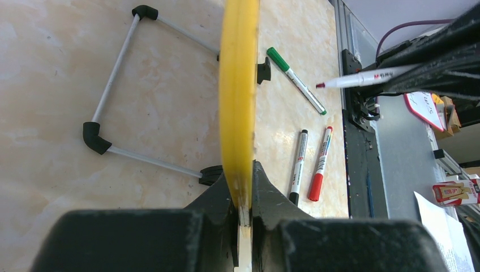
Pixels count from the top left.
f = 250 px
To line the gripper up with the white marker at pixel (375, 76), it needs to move 10.0 cm to the right.
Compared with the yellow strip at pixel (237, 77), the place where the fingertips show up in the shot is lower.
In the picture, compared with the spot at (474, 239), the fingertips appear higher.
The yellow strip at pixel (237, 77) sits 9.2 cm from the gripper's fingertips.
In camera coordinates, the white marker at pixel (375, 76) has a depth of 18.5 cm.
